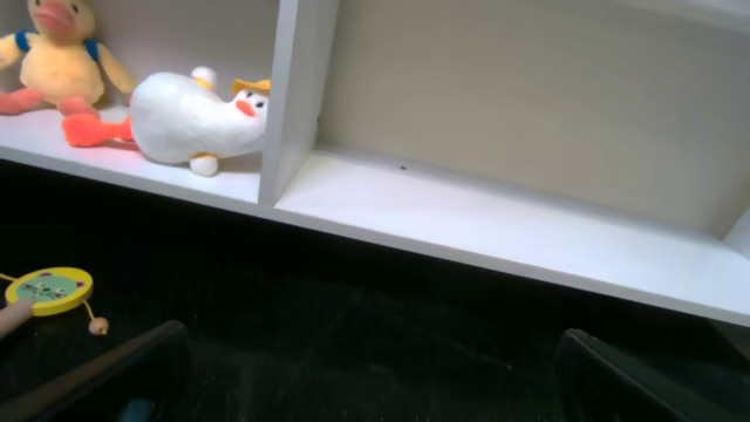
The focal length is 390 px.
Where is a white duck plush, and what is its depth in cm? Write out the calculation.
Location: (196, 129)
Edges: (157, 161), (175, 74)
Size in pixels = sqrt((175 - 157)^2 + (161 - 74)^2) = 89 px
Real size: about 7.4 cm
Distance = focal length * real size / size in pixels = 390 * 7.4 / 89 = 32.4 cm
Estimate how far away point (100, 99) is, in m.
0.41
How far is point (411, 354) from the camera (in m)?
0.32
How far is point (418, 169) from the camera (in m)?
0.46
